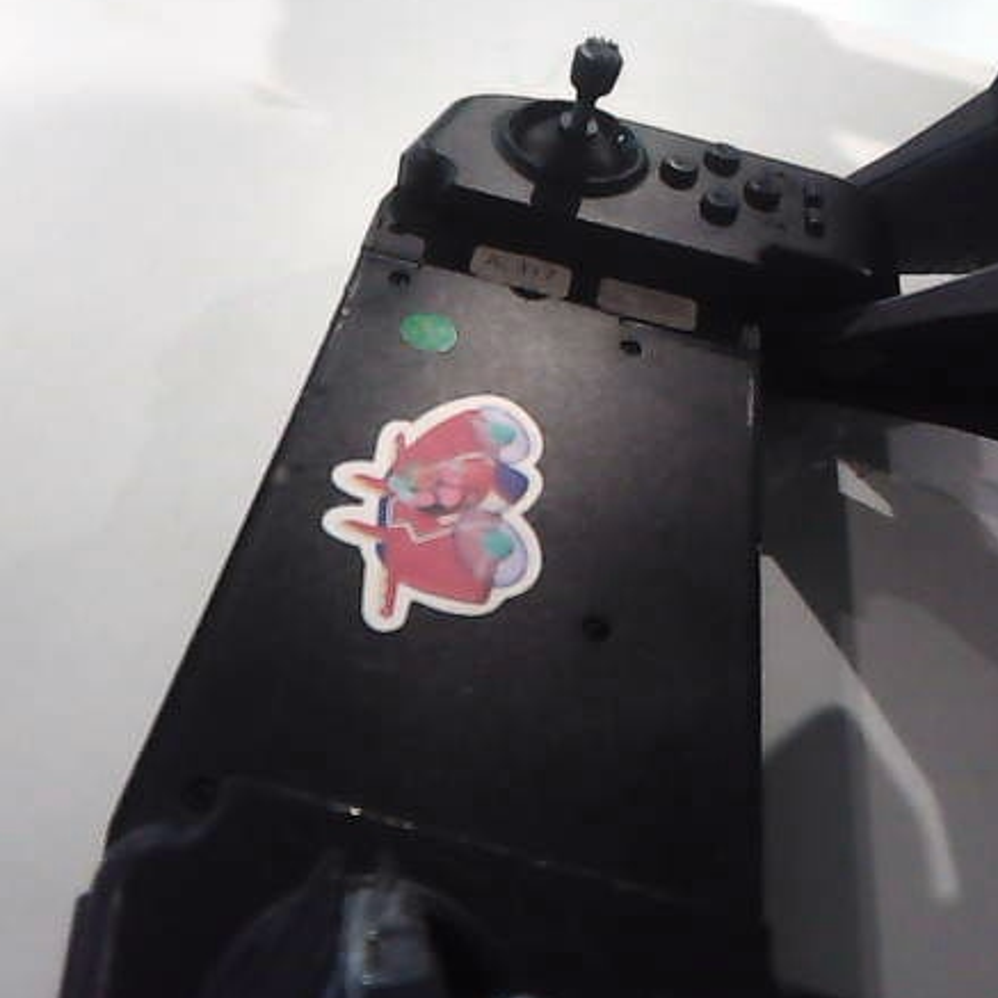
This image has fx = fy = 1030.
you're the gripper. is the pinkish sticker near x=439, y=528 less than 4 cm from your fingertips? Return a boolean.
false

